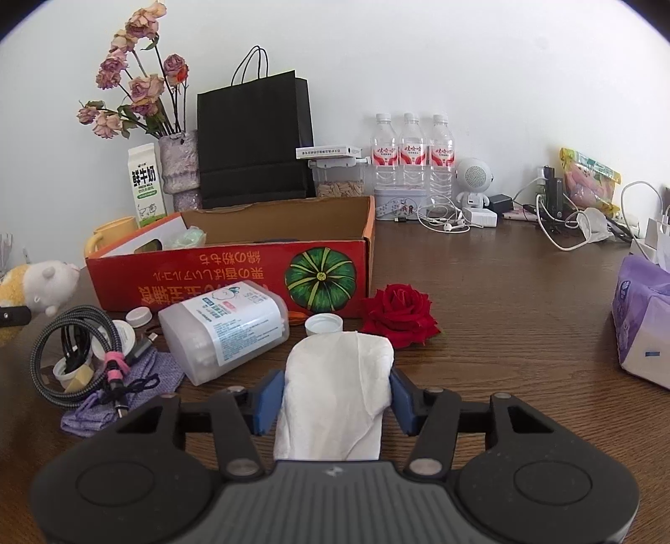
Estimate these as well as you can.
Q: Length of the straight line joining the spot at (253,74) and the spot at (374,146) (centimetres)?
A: 35.6
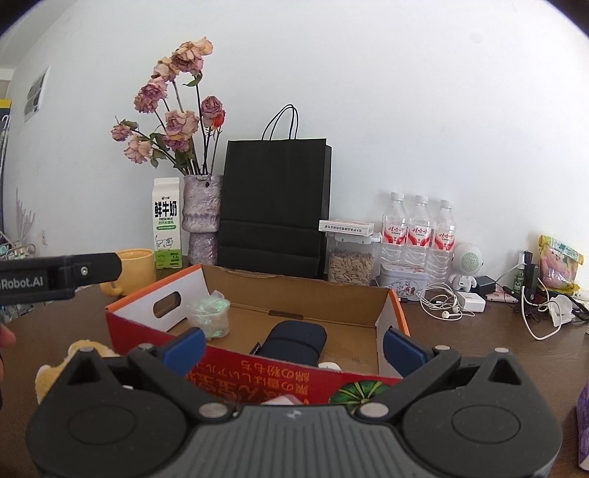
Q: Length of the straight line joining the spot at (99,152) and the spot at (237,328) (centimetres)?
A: 103.3
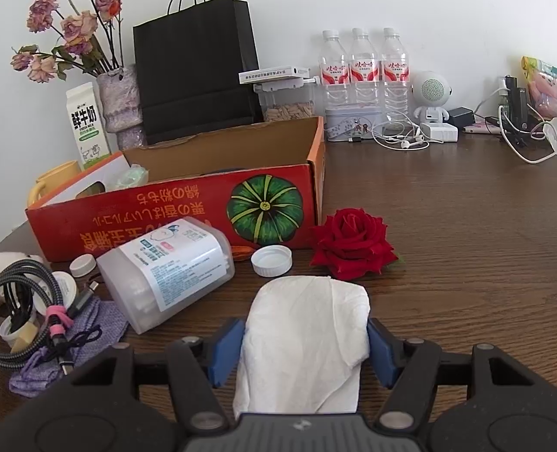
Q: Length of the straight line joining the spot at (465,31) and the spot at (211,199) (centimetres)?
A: 68.1
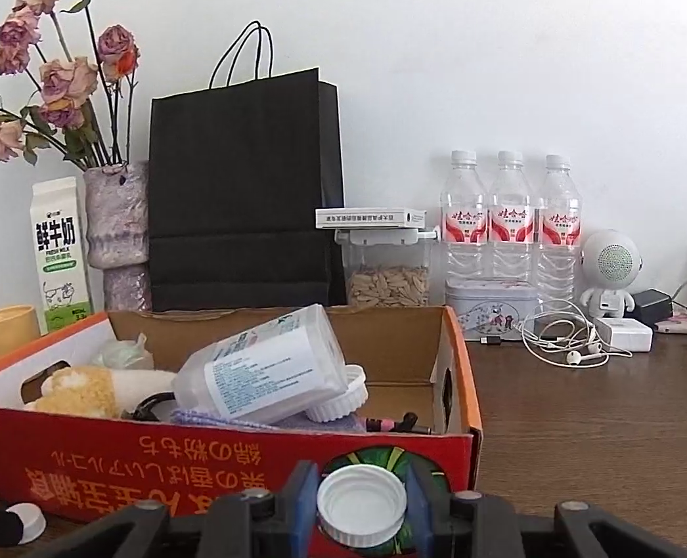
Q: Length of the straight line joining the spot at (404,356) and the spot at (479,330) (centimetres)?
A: 16.9
